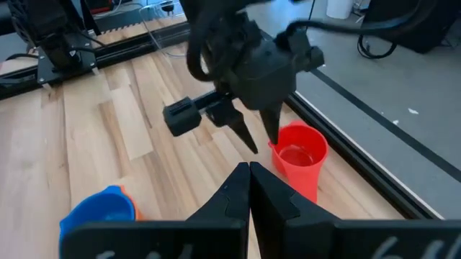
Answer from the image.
Input: How far away from the fingertips is the red cup (centimetres)?
Output: 27.5
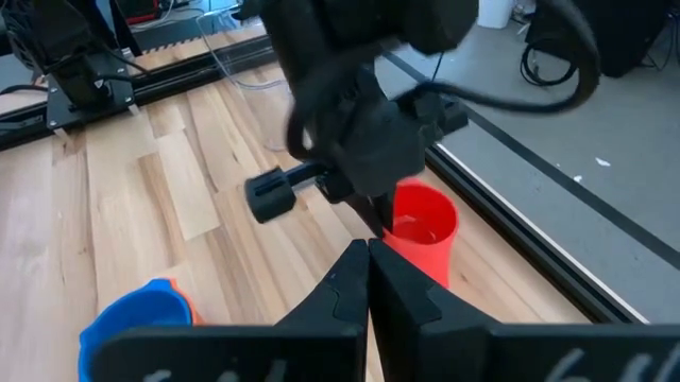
Input: How far away from the fingertips is the red cup (centimetres)?
Output: 24.4
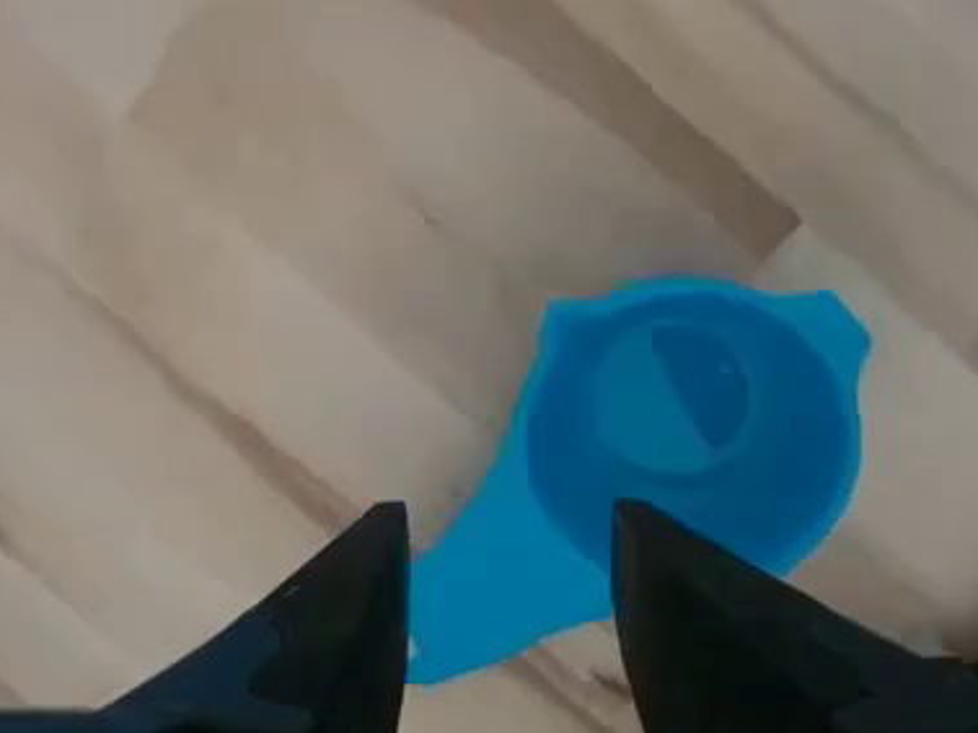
Input: How far away from the fingertips is the light blue cup (centimetres)?
Output: 11.6
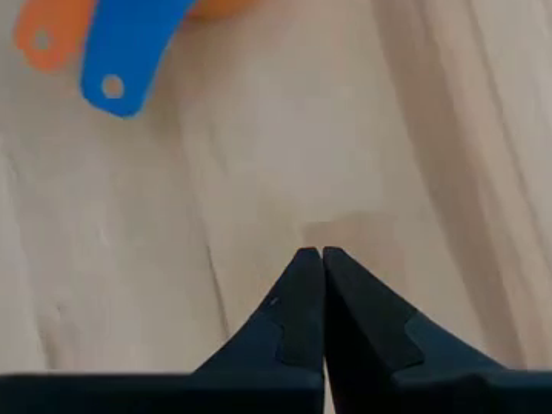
Input: How far away from the fingertips is the orange cup @ <57, 10> (centimetres)?
Output: 17.3
